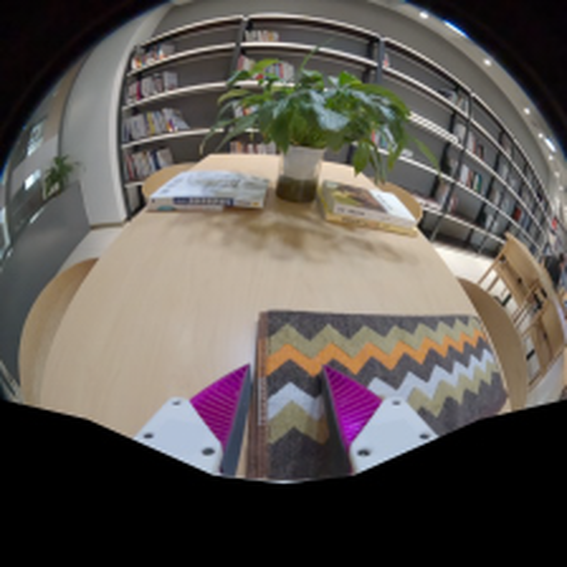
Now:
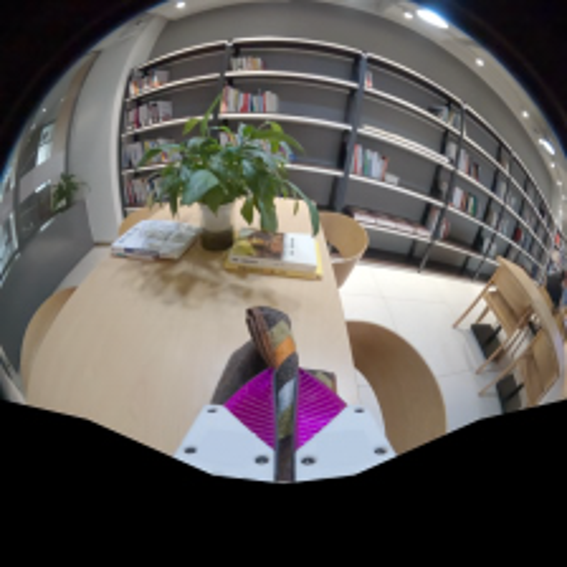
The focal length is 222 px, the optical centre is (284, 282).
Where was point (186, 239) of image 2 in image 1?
[262, 187]
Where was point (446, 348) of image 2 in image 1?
hidden
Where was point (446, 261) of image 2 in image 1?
[452, 234]
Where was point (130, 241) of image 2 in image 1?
[179, 190]
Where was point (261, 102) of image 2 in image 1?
[279, 71]
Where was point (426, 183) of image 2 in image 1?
[436, 159]
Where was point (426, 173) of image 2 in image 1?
[436, 150]
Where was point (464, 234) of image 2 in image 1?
[469, 209]
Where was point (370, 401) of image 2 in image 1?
hidden
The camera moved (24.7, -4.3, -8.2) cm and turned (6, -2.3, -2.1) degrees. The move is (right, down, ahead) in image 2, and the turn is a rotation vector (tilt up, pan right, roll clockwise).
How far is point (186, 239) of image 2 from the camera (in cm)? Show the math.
In image 1: (262, 187)
Lens distortion: too large to triangulate
Depth by eye ≈ 56.2 cm
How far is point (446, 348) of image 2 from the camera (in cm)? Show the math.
In image 1: hidden, so can't triangulate
Depth by eye ≈ 132.8 cm
